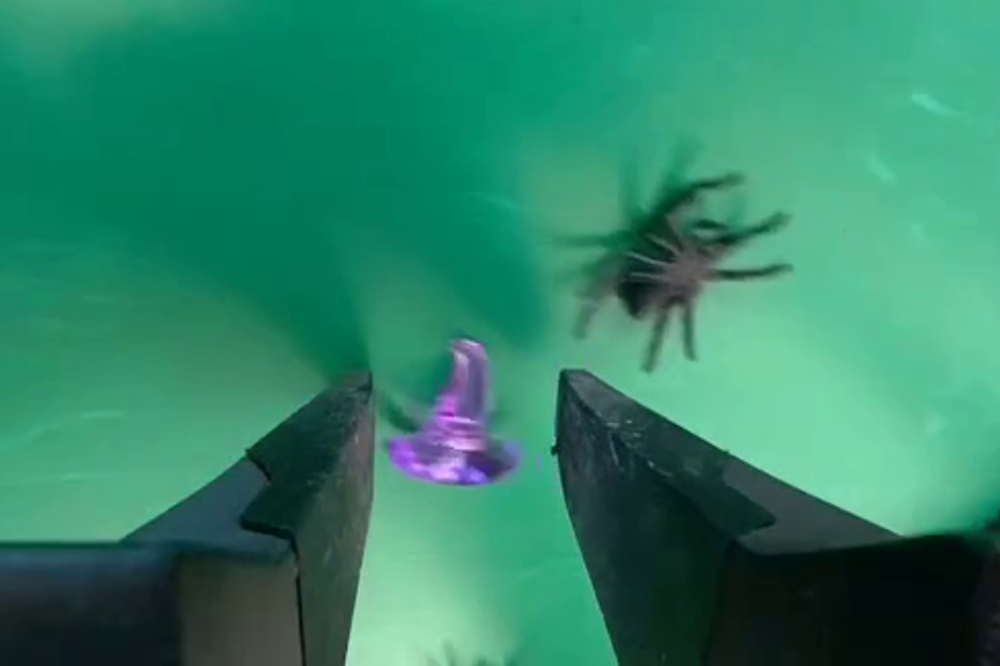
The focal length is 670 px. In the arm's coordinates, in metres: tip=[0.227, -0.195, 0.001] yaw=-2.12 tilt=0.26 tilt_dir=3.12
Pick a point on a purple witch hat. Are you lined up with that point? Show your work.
Purple witch hat: at (455, 421)
Spot straight below the gripper: (473, 377)
Offset right in the picture ≈ -0.003 m
Offset up in the picture ≈ -0.009 m
Picture right, in the arm's axes = (cos(yaw), sin(yaw)) = (cos(-2.12), sin(-2.12)) = (-0.522, -0.853)
Picture up, in the arm's axes = (-sin(yaw), cos(yaw)) = (0.853, -0.522)
Move = offset right × picture right + offset up × picture up = -0.003 × (-0.522, -0.853) + (-0.009) × (0.853, -0.522) = (-0.006, 0.007) m
Target = tip + move = (0.227, -0.195) + (-0.006, 0.007) = (0.221, -0.188) m
Distance to move = √((-0.006)² + 0.007²) = 0.009 m
Lined up (within 0.02 m)? 0.009 < 0.02, so yes
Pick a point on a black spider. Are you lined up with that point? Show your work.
Black spider: at (665, 266)
Spot straight below the gripper: (473, 377)
Offset right in the picture ≈ 0.032 m
Offset up in the picture ≈ 0.019 m
Picture right, in the arm's axes = (cos(yaw), sin(yaw)) = (cos(-2.12), sin(-2.12)) = (-0.522, -0.853)
Picture up, in the arm's axes = (-sin(yaw), cos(yaw)) = (0.853, -0.522)
Move = offset right × picture right + offset up × picture up = 0.032 × (-0.522, -0.853) + 0.019 × (0.853, -0.522) = (0.000, -0.037) m
Target = tip + move = (0.227, -0.195) + (0.000, -0.037) = (0.227, -0.232) m
Distance to move = √(0.000² + (-0.037)²) = 0.037 m
Lined up (within 0.02 m)? 0.037 ≥ 0.02, so no
